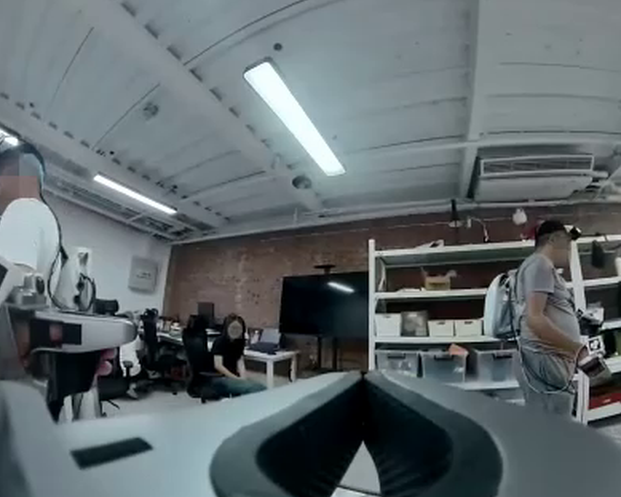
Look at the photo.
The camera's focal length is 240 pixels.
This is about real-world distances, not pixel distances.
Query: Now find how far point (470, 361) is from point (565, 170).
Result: Roughly 2.11 m
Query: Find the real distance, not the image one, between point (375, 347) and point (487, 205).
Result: Roughly 2.05 m
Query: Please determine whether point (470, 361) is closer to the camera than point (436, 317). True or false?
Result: True
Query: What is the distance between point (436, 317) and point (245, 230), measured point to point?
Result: Roughly 3.16 m
